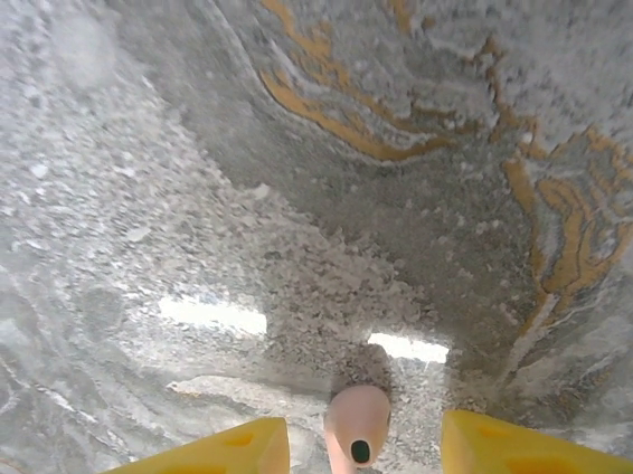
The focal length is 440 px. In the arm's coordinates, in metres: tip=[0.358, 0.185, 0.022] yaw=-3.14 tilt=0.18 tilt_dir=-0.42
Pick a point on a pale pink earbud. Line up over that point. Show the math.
Pale pink earbud: at (356, 422)
Going straight down, the gripper lands at: (364, 434)
Gap right in the picture ≈ -0.001 m
Gap up in the picture ≈ 0.006 m
Picture right, in the arm's axes = (cos(yaw), sin(yaw)) = (cos(-3.14), sin(-3.14)) = (-1.000, -0.002)
Picture up, in the arm's axes = (-sin(yaw), cos(yaw)) = (0.002, -1.000)
Move = gap right * picture right + gap up * picture up = -0.001 * (-1.000, -0.002) + 0.006 * (0.002, -1.000) = (0.001, -0.006) m
Goal = tip + move = (0.358, 0.185) + (0.001, -0.006) = (0.359, 0.179) m
Length of the move = sqrt(0.001^2 + (-0.006)^2) = 0.006 m
Lined up to begin with (within 0.02 m)? 0.006 < 0.02, so yes
